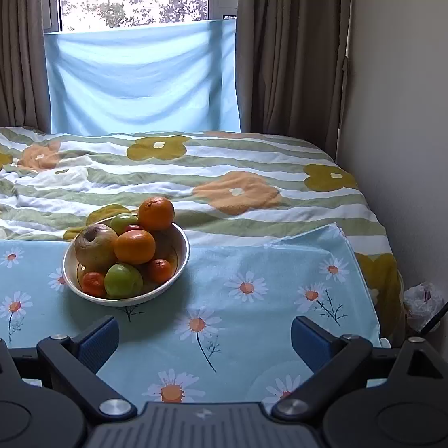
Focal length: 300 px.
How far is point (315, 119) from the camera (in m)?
1.425
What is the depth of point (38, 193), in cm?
102.1
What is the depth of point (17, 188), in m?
1.047
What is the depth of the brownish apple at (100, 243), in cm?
45.3
